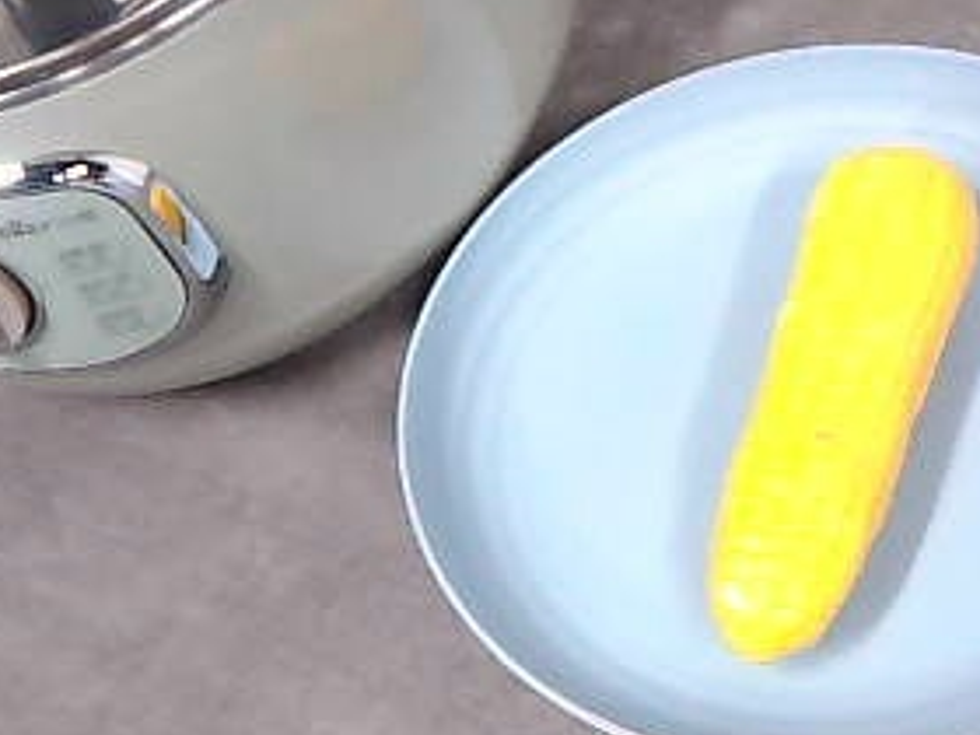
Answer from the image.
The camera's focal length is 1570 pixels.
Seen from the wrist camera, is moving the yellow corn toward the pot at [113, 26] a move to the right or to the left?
Left
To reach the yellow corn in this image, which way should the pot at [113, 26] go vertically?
Down
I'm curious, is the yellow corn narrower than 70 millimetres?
Yep
